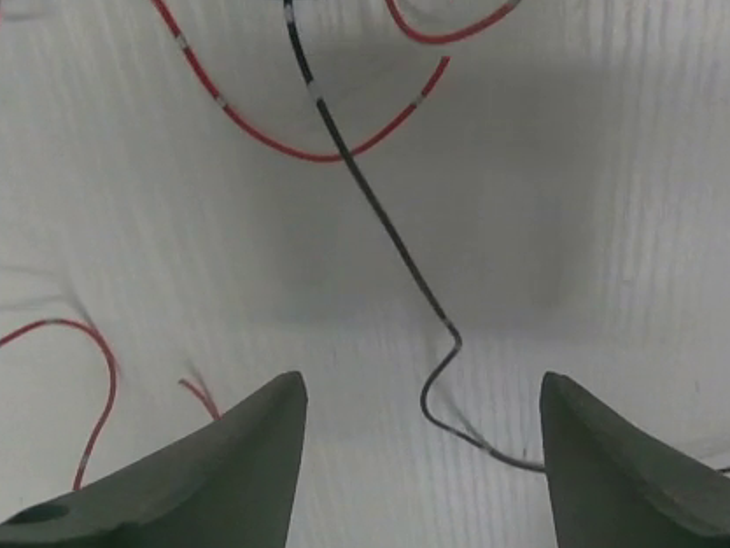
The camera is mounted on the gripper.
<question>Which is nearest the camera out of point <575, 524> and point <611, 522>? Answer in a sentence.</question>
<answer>Of point <575, 524> and point <611, 522>, the one in front from the camera's view is point <611, 522>.</answer>
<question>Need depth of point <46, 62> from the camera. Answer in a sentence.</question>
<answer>The z-distance from the camera to point <46, 62> is 6.7 inches.</answer>
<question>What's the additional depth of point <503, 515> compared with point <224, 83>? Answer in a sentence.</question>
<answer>The additional distance from the camera to point <503, 515>, beyond point <224, 83>, is 1.6 inches.</answer>
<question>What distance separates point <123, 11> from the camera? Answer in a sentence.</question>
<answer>The camera's distance to point <123, 11> comes out to 6.4 inches.</answer>
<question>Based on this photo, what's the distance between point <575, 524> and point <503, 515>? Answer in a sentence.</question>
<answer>The estimated distance from point <503, 515> to point <575, 524> is 3.8 inches.</answer>
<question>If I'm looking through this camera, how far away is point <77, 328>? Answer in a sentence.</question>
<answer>Point <77, 328> lies at roughly 7.8 inches from the camera.</answer>
